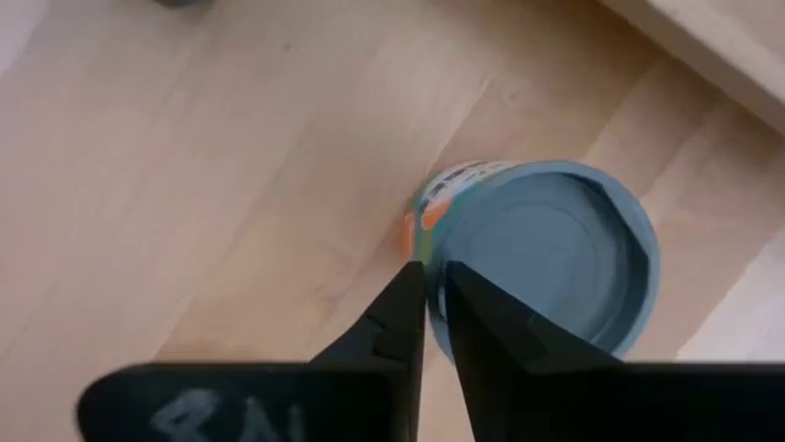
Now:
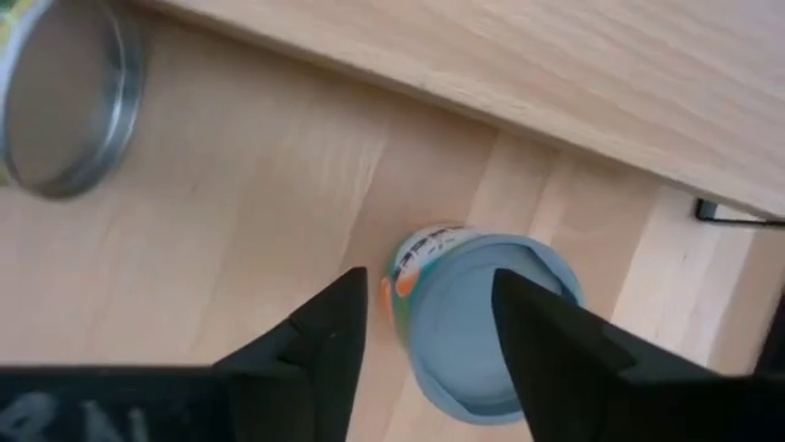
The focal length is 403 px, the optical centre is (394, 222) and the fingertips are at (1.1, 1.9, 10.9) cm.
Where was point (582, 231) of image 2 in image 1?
[698, 220]
